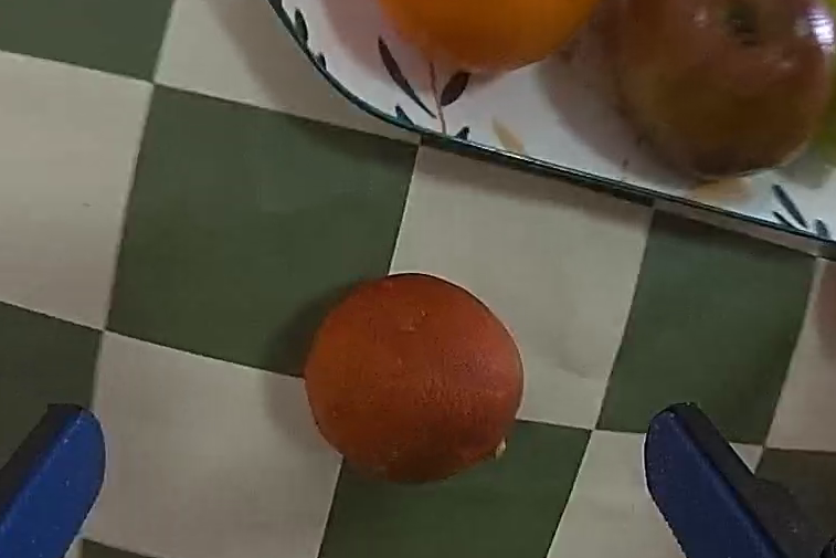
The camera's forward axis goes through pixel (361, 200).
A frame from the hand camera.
(1) If the camera's axes are x forward, y left, z up, what are the coordinates of the dark red apple relative to the camera, in millimetres?
Solution: (140, -82, 36)
